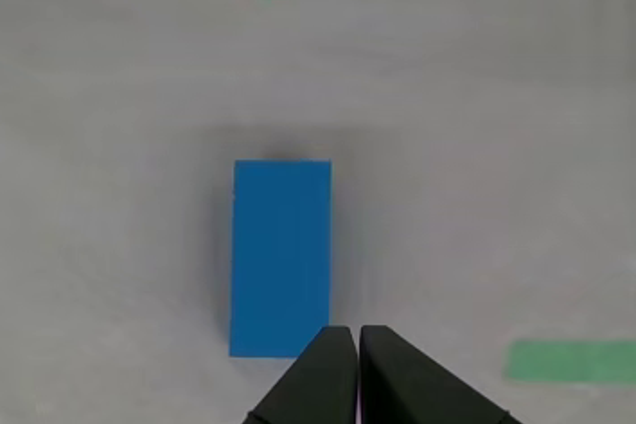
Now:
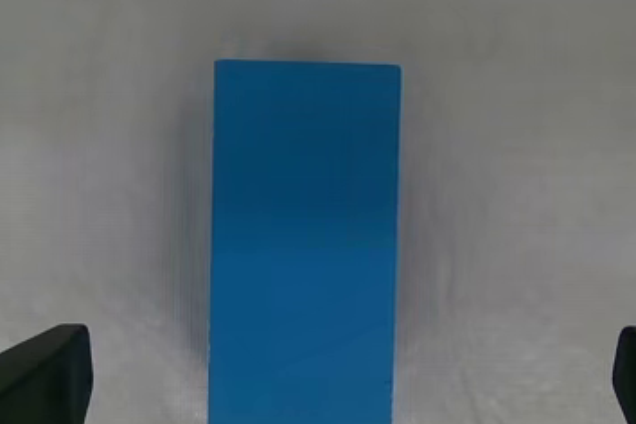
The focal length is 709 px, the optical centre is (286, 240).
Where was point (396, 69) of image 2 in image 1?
[328, 163]
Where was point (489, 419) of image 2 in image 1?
hidden
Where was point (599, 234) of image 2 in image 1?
[456, 256]
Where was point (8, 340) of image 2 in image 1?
[110, 324]
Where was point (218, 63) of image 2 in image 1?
[236, 162]
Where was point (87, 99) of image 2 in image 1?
[158, 184]
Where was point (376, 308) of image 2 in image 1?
[319, 287]
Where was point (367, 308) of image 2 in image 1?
[315, 287]
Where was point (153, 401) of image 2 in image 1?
[196, 359]
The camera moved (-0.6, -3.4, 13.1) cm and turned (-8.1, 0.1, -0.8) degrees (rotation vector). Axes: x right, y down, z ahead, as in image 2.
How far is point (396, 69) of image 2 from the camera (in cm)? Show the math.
Same point in image 1: (328, 163)
Lens distortion: small
With the camera's turn undone = (328, 163) rotated by (8.1, -0.1, 0.8) degrees = (330, 60)
Shift in x = 330 - 396 = -66 px
Pixels from centre = 330 - 286 = 44 px
Depth = (focal length * move right - pixels from centre * move ahead) / shift = (709 * (-0.6) - 44 * 13.1) / (-66) = (-425.4 - 576.4) / (-66) = -1001.8 / (-66) = 15.2 cm
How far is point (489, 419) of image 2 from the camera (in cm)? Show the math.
Same point in image 1: hidden, so can't triangulate
Estimated depth ≈ 18.4 cm
